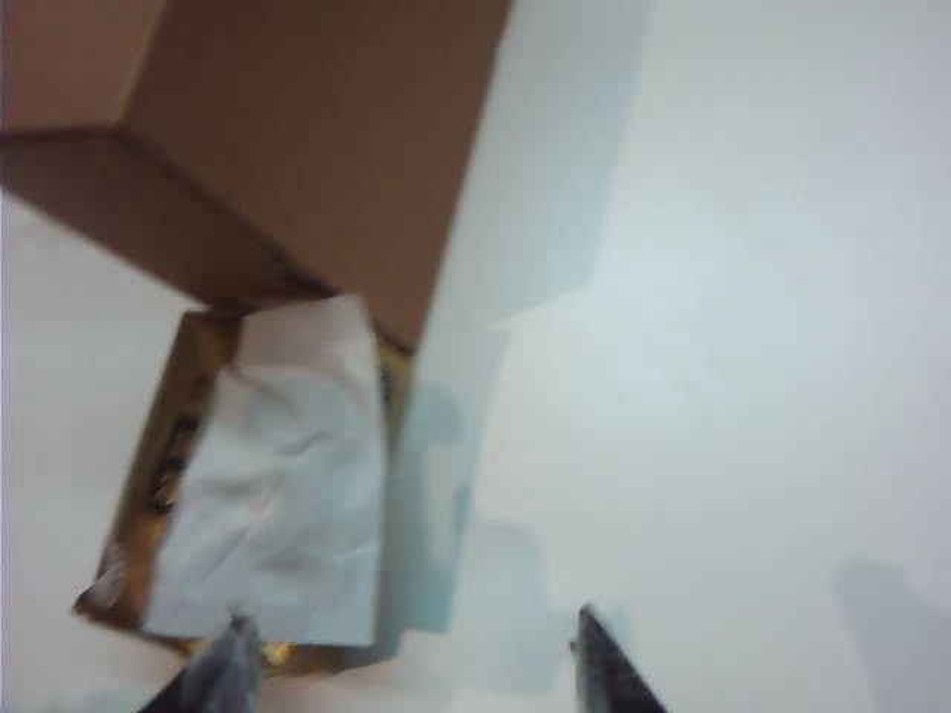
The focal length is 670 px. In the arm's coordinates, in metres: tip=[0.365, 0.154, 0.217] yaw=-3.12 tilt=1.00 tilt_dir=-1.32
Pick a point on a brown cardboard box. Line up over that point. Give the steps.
Brown cardboard box: pixel (299, 149)
Where the gripper would land: (625, 641)
Error right in the image ≈ -0.083 m
Error up in the image ≈ 0.150 m
Image right, in the arm's axes = (cos(yaw), sin(yaw)) = (cos(-3.12), sin(-3.12)) = (-1.000, -0.022)
Image up, in the arm's axes = (-sin(yaw), cos(yaw)) = (0.022, -1.000)
Move = error right × image right + error up × image up = -0.083 × (-1.000, -0.022) + 0.150 × (0.022, -1.000) = (0.086, -0.148) m
Goal = tip + move = (0.365, 0.154) + (0.086, -0.148) = (0.451, 0.006) m
Length of the move = √(0.086² + (-0.148)²) = 0.171 m
Lined up before moving (within 0.02 m)? 0.171 ≥ 0.02, so no
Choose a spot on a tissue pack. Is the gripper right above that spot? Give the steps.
Tissue pack: pixel (254, 507)
Where the gripper would land: (625, 641)
Error right in the image ≈ -0.128 m
Error up in the image ≈ 0.043 m
Image right, in the arm's axes = (cos(yaw), sin(yaw)) = (cos(-3.12), sin(-3.12)) = (-1.000, -0.022)
Image up, in the arm's axes = (-sin(yaw), cos(yaw)) = (0.022, -1.000)
Move = error right × image right + error up × image up = -0.128 × (-1.000, -0.022) + 0.043 × (0.022, -1.000) = (0.129, -0.040) m
Goal = tip + move = (0.365, 0.154) + (0.129, -0.040) = (0.494, 0.114) m
Length of the move = √(0.129² + (-0.040)²) = 0.135 m
Lined up (within 0.02 m)? 0.135 ≥ 0.02, so no
